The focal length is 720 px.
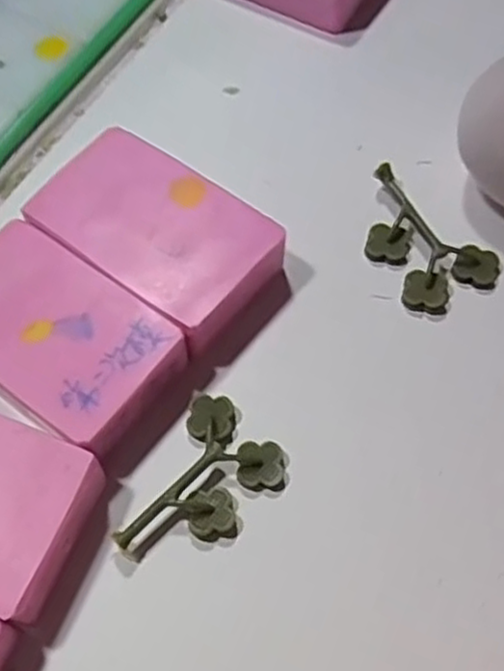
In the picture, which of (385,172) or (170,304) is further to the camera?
(385,172)

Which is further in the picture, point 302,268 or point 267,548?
point 302,268

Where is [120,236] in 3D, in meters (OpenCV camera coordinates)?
(-0.039, -0.029, 0.216)

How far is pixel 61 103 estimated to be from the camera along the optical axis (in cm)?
26.6

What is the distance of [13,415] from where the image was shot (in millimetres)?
189

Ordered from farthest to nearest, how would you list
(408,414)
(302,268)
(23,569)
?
(302,268) > (408,414) > (23,569)

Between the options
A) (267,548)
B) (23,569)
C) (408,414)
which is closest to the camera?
(23,569)

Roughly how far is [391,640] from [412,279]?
0.107 meters

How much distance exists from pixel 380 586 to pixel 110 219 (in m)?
0.130

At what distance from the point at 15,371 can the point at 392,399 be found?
10.7 cm

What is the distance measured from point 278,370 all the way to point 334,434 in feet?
0.085

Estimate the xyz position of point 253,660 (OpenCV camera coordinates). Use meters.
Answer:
(0.001, 0.082, 0.176)

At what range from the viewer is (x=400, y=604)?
18.4cm

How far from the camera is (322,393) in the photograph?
0.213 meters

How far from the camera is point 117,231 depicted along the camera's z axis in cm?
21.6

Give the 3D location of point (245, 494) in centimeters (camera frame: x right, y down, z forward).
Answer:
(-0.2, 4.4, 19.6)

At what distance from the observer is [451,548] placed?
7.49 inches

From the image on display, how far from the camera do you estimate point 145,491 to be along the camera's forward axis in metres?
0.196

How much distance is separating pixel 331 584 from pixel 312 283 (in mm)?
93

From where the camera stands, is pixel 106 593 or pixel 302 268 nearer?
pixel 106 593

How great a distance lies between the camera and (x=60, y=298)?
0.205 meters

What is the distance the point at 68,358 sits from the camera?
196 mm

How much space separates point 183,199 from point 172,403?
0.063 m
